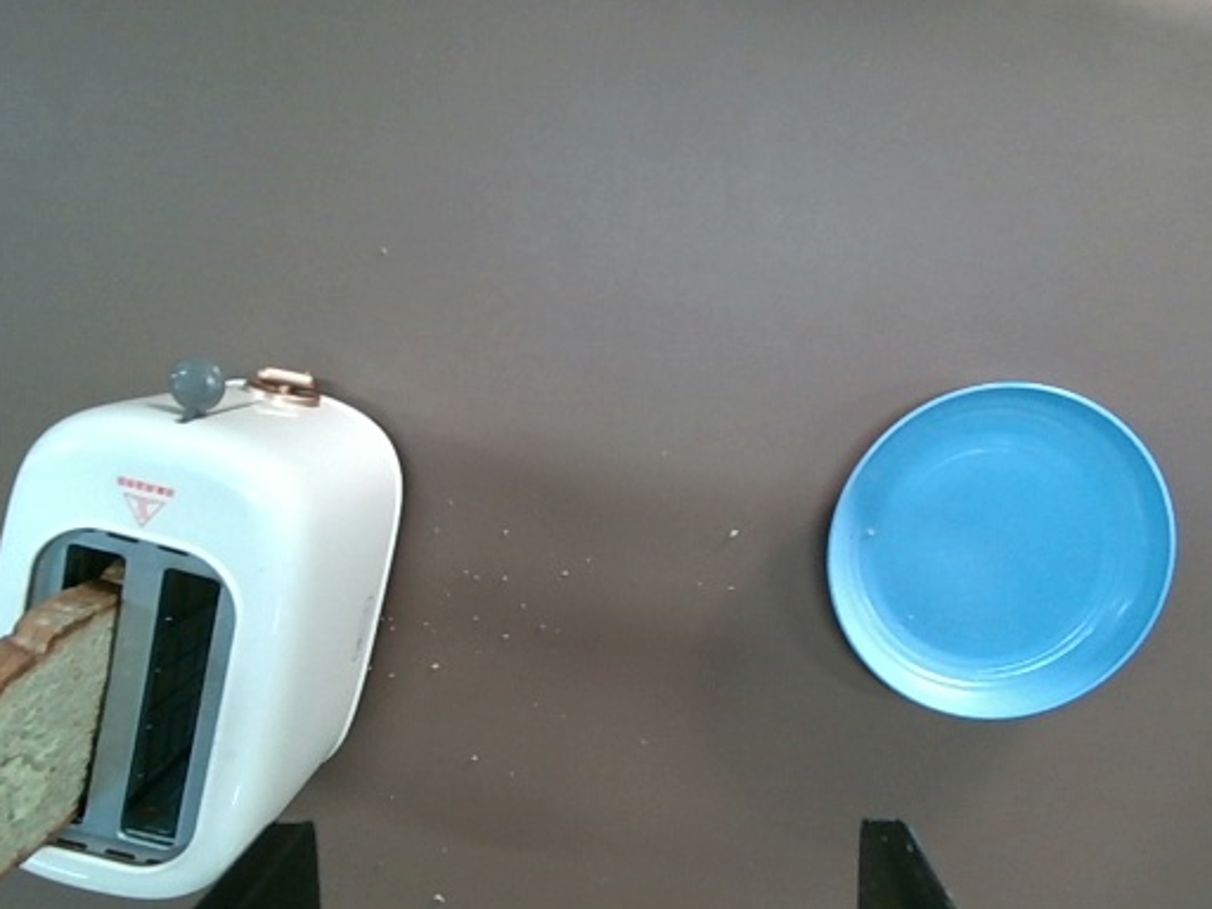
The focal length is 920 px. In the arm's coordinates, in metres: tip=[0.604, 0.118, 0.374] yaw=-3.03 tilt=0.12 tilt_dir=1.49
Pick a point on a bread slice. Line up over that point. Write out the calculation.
Bread slice: pixel (15, 732)
Where the gripper would land: (646, 466)
Gap right in the picture ≈ -0.234 m
Gap up in the picture ≈ -0.058 m
Picture right, in the arm's axes = (cos(yaw), sin(yaw)) = (cos(-3.03), sin(-3.03)) = (-0.994, -0.111)
Picture up, in the arm's axes = (-sin(yaw), cos(yaw)) = (0.111, -0.994)
Move = gap right × picture right + gap up × picture up = -0.234 × (-0.994, -0.111) + (-0.058) × (0.111, -0.994) = (0.226, 0.084) m
New position = tip + move = (0.604, 0.118) + (0.226, 0.084) = (0.830, 0.202) m
Distance to move = √(0.226² + 0.084²) = 0.241 m
Already lined up (within 0.02 m)? 0.241 ≥ 0.02, so no
